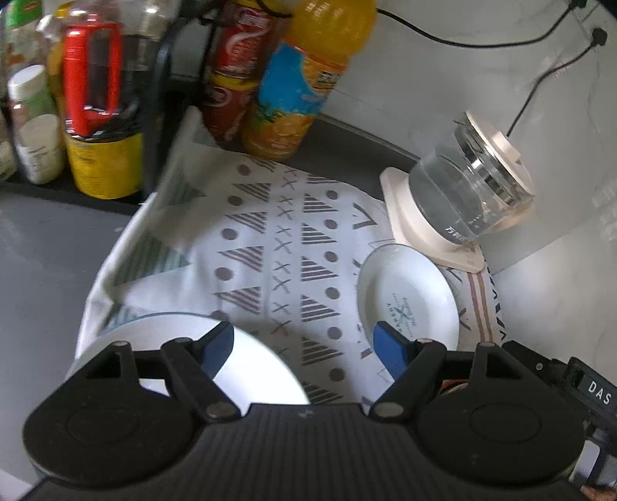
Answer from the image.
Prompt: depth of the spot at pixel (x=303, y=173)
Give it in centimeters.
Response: Roughly 37.1 cm

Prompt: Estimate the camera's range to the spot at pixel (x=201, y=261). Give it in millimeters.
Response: Roughly 268 mm

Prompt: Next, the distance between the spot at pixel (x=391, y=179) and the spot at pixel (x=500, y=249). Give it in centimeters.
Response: Roughly 63.0 cm

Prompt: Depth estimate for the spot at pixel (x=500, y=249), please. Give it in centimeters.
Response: Roughly 78.5 cm

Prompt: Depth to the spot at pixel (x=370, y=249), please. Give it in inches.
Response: Roughly 14.3 in

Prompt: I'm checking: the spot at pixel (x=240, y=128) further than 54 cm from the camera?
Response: No

